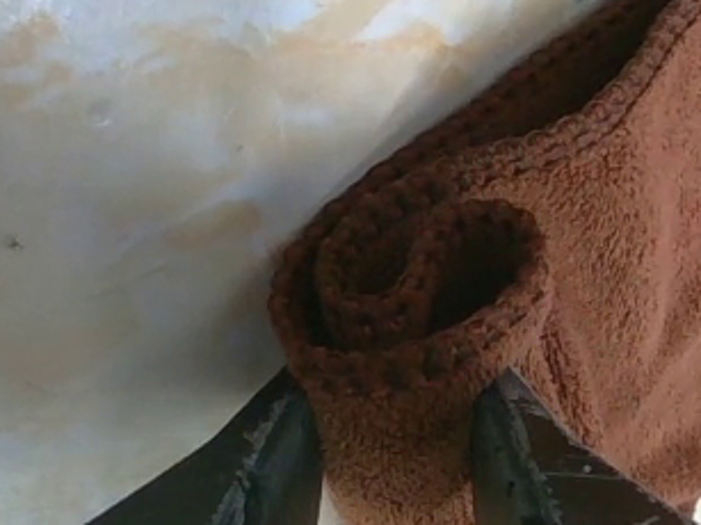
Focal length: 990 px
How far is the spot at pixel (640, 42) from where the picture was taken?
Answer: ~156 mm
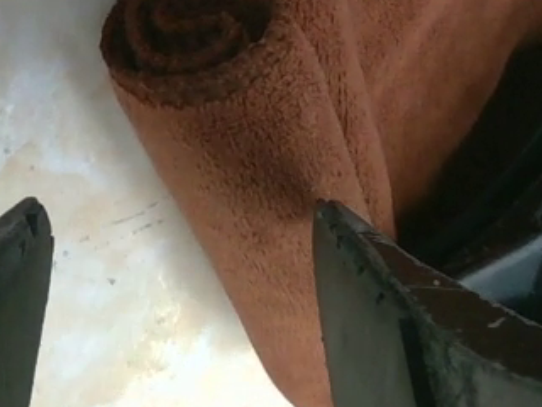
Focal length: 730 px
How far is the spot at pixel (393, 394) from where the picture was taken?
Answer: ~97 mm
